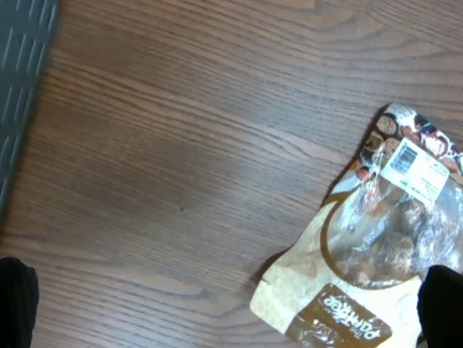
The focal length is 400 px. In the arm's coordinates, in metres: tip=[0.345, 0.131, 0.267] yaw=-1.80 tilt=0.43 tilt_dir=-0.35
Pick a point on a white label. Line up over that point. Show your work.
White label: at (415, 172)
Spot straight below the gripper: (207, 168)
Offset right in the picture ≈ 0.179 m
Offset up in the picture ≈ 0.001 m
Picture right, in the arm's axes = (cos(yaw), sin(yaw)) = (cos(-1.80), sin(-1.80)) = (-0.227, -0.974)
Picture up, in the arm's axes = (-sin(yaw), cos(yaw)) = (0.974, -0.227)
Move = offset right × picture right + offset up × picture up = 0.179 × (-0.227, -0.974) + 0.001 × (0.974, -0.227) = (-0.040, -0.175) m
Target = tip + move = (0.345, 0.131) + (-0.040, -0.175) = (0.305, -0.044) m
Length of the move = √((-0.040)² + (-0.175)²) = 0.180 m
Lined up before the move (within 0.02 m)? 0.180 ≥ 0.02, so no
